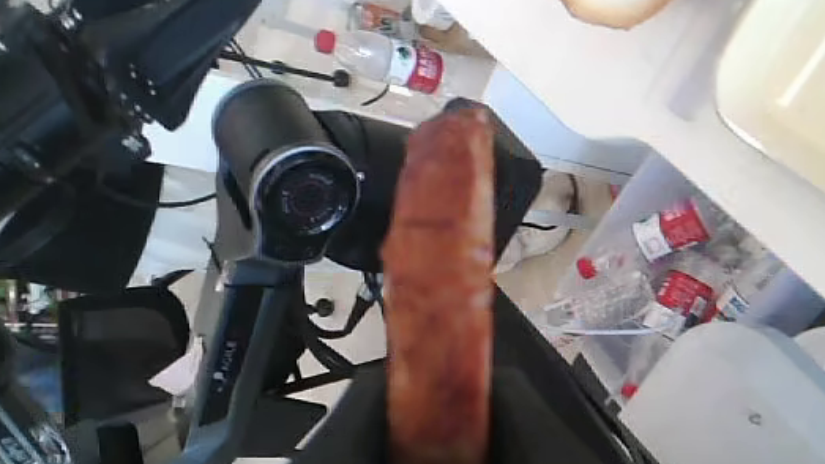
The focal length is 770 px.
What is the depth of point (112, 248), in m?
1.196
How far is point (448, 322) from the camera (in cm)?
9.1
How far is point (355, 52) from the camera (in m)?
1.091
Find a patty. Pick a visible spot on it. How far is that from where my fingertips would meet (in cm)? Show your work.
Where the fingertips would meet: at (435, 418), depth ≈ 12.2 cm
Patty: at (439, 318), depth ≈ 9.1 cm
Forward = object depth - fingertip depth = 9.1 - 12.2 = -3.1 cm
Right of the fingertips ≈ 0.1 cm
Down from the fingertips ≈ -1.8 cm
Distance = √(forward² + right² + down²) = √((-3.1)² + 0.1² + (-1.8)²) = 3.6 cm
